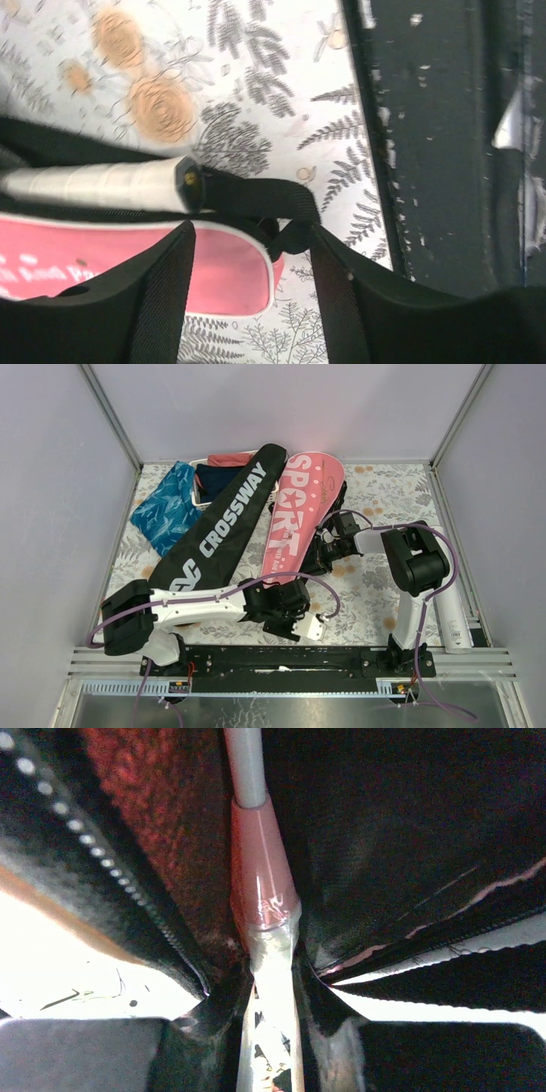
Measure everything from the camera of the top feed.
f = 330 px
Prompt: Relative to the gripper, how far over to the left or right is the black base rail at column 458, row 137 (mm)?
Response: 103 to the right

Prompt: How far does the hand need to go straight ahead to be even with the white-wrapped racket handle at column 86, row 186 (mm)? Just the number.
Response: 30

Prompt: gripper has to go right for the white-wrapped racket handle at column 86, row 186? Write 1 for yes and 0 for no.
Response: 0

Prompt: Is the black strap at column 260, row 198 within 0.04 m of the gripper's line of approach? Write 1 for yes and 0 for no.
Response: 1

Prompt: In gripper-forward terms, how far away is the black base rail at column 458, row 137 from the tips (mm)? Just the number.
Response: 41

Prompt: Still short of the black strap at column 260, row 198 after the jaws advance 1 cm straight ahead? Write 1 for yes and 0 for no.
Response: 1

